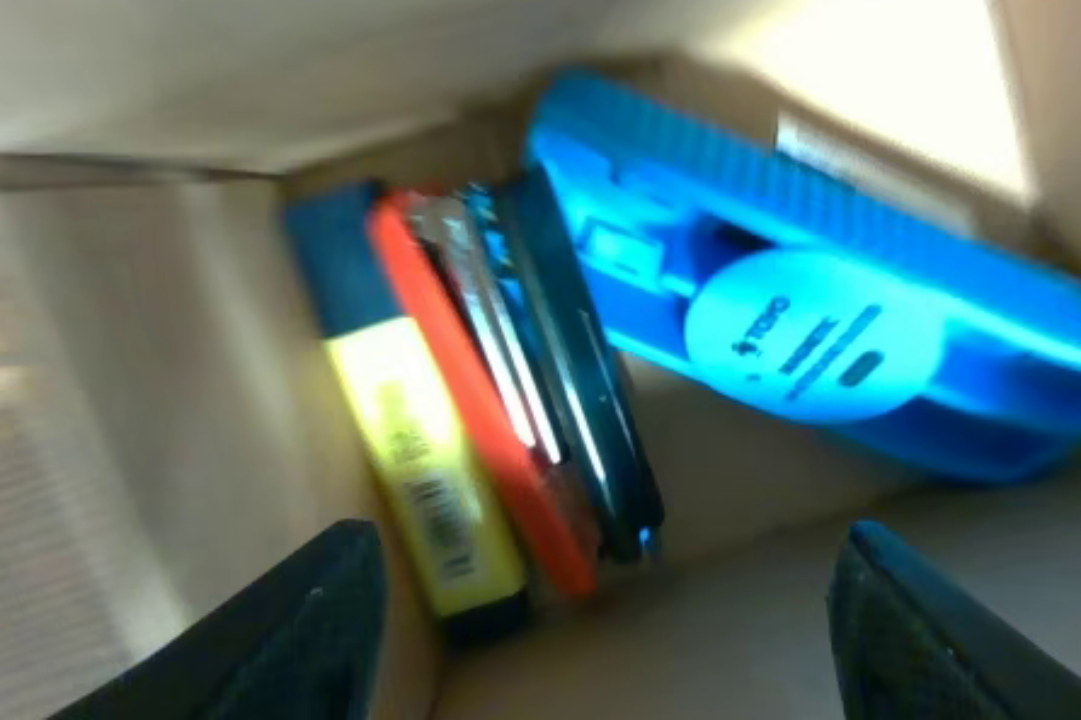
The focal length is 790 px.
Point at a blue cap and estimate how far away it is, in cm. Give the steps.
Location: (345, 282)
Opposite edges: (329, 195), (368, 325)
Apparent size = √((368 - 329)² + (325 - 195)²) = 136 px
Physical size ≈ 3.1 cm
Distance from the camera = focal length · physical size / apparent size = 790 · 3.1 / 136 = 18.0 cm
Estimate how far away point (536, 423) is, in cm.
17.1
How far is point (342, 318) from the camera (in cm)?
18.0
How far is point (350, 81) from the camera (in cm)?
13.1
